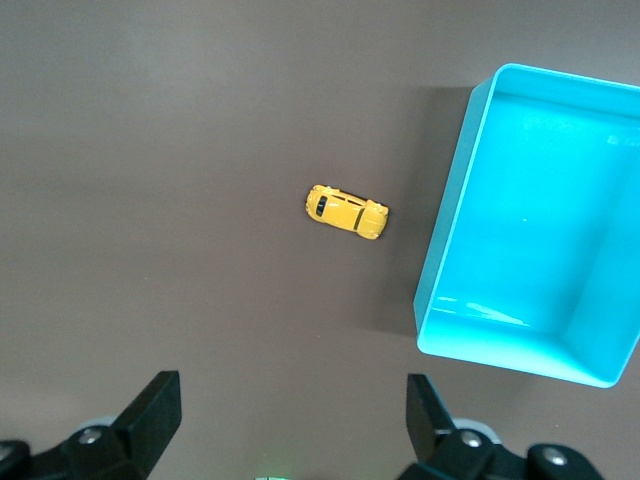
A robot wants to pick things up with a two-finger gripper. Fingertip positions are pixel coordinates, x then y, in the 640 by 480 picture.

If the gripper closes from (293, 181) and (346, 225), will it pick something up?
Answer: No

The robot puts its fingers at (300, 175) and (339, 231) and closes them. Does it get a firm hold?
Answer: No

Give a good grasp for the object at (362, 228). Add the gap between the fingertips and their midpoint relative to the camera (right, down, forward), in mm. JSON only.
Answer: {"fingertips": [[338, 231], [354, 187]], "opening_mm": 63, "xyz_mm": [31, -42, 508]}

